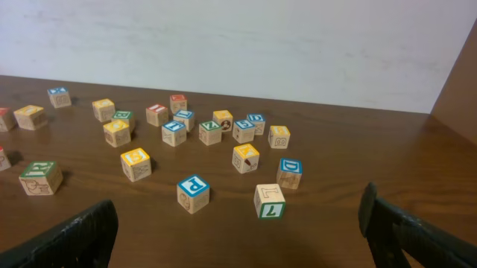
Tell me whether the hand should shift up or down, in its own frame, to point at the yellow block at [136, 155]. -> down
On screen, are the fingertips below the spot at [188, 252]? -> no
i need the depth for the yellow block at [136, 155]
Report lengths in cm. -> 33.2
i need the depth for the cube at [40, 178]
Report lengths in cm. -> 28.2
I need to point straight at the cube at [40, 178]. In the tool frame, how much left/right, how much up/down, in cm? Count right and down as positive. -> [-23.1, 9.4]
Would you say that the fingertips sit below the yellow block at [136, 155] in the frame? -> yes
